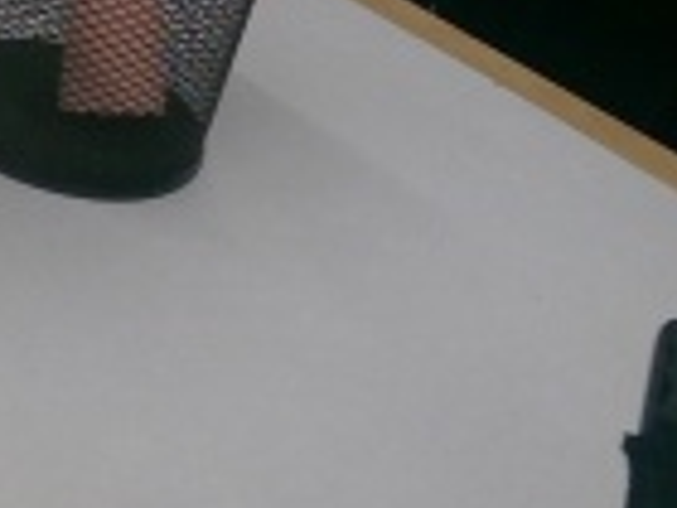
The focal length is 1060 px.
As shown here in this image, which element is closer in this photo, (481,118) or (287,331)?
(287,331)

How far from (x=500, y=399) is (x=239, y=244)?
77mm

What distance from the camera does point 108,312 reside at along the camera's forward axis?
24.0cm

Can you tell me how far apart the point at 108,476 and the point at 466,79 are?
0.973 ft

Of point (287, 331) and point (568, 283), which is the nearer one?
point (287, 331)

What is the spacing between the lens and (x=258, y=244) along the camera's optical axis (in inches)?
11.41

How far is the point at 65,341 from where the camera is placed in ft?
0.74

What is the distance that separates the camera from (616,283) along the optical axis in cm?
35.0

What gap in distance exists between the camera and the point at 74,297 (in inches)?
9.45

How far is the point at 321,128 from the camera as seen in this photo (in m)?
0.37

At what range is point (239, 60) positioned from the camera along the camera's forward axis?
0.39m

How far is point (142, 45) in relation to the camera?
0.850 ft

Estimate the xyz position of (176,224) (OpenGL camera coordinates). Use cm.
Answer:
(-4.4, 0.8, -28.2)

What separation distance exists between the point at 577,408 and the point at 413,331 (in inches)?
1.72

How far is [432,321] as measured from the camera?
0.952ft

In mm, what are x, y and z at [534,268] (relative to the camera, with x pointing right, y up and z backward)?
(56, -5, -338)

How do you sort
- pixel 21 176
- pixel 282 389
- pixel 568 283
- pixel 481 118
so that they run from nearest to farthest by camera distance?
pixel 282 389 < pixel 21 176 < pixel 568 283 < pixel 481 118

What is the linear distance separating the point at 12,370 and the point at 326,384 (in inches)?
2.95

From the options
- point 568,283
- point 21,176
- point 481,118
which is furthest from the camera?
point 481,118

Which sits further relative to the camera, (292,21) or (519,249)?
(292,21)

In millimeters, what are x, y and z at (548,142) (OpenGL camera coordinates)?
(75, 41, -428)

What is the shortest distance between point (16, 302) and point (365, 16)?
0.941 feet

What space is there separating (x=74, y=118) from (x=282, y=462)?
0.10 m
